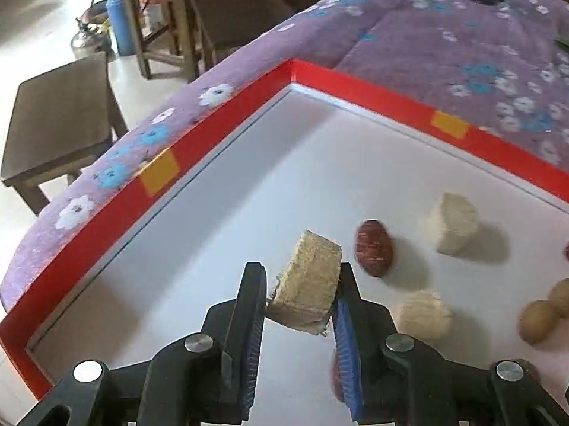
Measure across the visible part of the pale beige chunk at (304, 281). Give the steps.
Physical size ~ 1.6 cm
Opposite edges: (281, 271), (334, 295)
Apparent size = sqrt((334 - 281)**2 + (295 - 271)**2) = 58 px
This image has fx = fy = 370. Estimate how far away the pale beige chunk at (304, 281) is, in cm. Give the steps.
Distance = focal length * physical size / apparent size = 370 * 1.6 / 58 = 10.2 cm
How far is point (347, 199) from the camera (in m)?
0.203
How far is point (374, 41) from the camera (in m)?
0.325
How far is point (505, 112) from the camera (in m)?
0.275
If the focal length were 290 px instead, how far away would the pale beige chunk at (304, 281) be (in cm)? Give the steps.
Distance = focal length * physical size / apparent size = 290 * 1.6 / 58 = 8.0 cm
